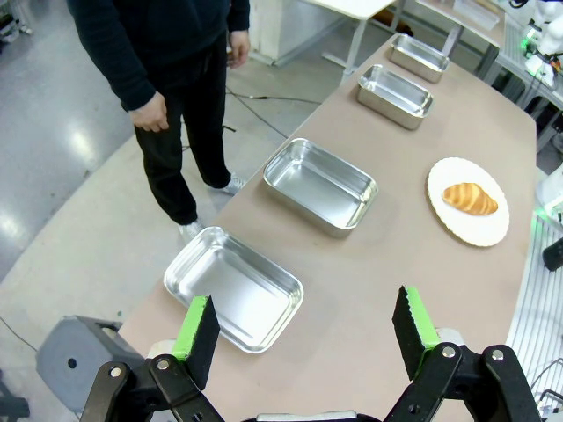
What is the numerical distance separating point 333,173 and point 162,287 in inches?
14.53

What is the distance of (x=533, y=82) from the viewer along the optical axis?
4.111 feet

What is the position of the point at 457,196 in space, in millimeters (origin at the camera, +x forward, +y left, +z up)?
(590, -364, 40)

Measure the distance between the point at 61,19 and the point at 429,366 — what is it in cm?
428.8

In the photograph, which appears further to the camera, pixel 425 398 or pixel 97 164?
pixel 97 164

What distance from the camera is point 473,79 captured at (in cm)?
88.5

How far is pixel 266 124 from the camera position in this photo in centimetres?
186.5

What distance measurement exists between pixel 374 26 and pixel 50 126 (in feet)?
9.631

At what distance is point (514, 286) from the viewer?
53.7cm

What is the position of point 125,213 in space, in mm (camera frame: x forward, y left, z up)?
(1529, 813, 13)

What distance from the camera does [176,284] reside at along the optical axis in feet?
1.510

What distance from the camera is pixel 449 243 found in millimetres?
571

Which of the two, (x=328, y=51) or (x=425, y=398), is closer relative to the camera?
(x=425, y=398)

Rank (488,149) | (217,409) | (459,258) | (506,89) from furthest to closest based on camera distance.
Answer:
1. (506,89)
2. (488,149)
3. (459,258)
4. (217,409)

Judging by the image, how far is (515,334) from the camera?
2.059 feet

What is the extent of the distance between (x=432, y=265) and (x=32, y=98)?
9.362 feet

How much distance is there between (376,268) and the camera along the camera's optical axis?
53.3 centimetres

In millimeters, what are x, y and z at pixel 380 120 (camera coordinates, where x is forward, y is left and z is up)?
(713, -235, 226)

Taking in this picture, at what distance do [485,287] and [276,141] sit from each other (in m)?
1.467

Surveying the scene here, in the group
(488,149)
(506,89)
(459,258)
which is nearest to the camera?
(459,258)

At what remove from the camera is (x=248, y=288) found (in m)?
0.492

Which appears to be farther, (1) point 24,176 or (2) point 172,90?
(1) point 24,176

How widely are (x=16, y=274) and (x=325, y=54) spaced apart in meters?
2.522
